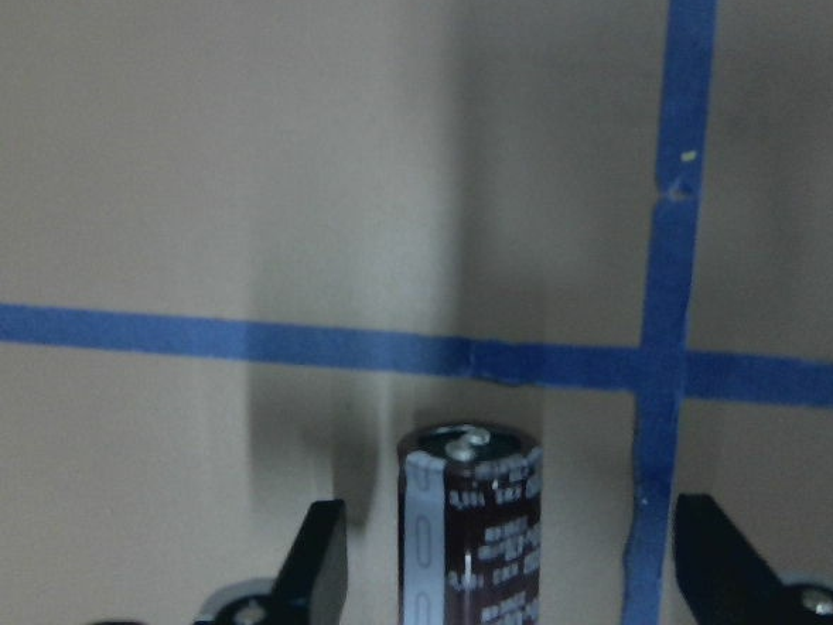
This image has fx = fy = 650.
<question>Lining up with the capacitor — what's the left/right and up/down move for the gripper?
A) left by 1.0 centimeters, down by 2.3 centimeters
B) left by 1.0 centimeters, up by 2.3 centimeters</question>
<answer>B) left by 1.0 centimeters, up by 2.3 centimeters</answer>
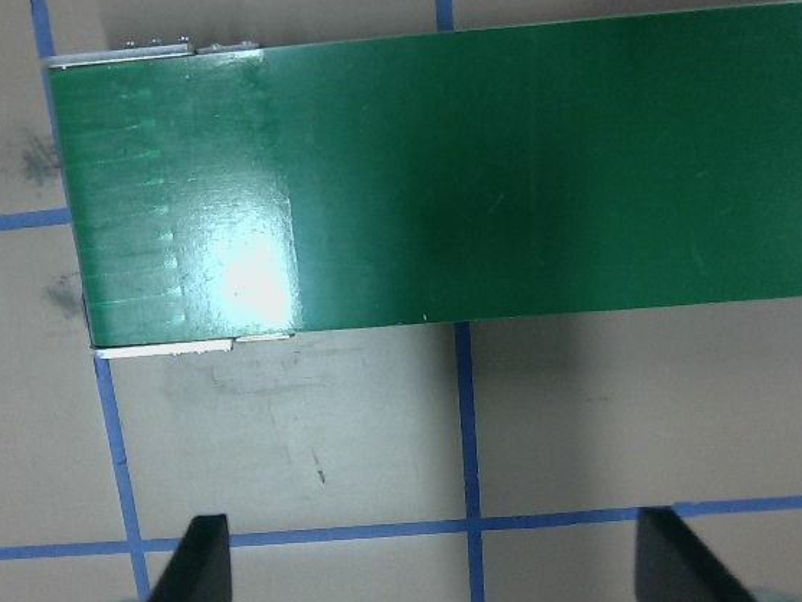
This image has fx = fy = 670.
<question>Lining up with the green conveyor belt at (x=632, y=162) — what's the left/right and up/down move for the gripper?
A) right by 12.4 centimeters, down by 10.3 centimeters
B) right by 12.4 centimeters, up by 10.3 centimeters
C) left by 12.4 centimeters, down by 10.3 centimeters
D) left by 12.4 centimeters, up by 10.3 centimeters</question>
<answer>B) right by 12.4 centimeters, up by 10.3 centimeters</answer>
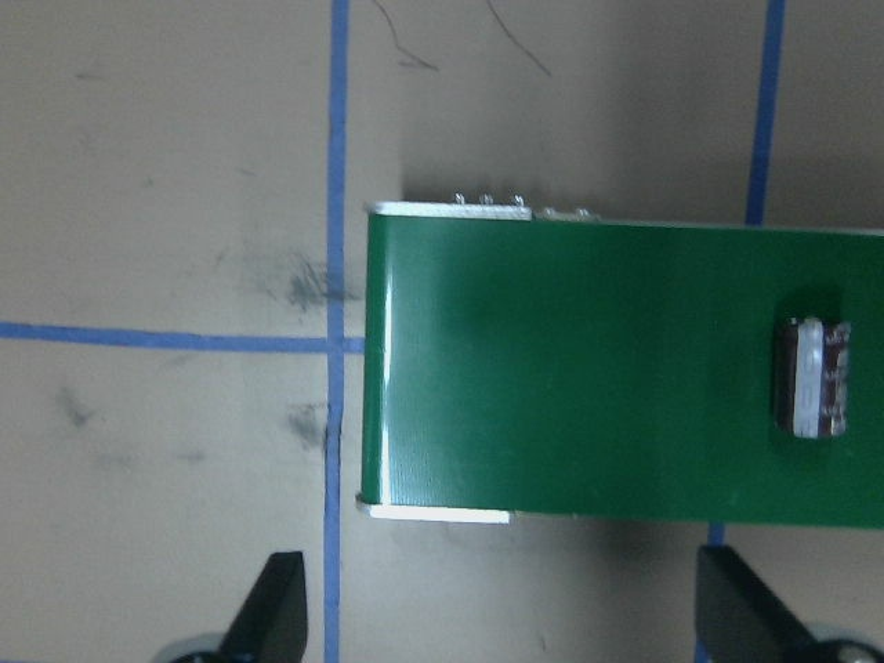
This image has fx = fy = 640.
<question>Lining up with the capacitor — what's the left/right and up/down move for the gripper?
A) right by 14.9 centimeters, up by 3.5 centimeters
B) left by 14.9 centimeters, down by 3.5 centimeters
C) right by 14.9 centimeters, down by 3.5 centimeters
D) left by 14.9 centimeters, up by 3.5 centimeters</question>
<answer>A) right by 14.9 centimeters, up by 3.5 centimeters</answer>
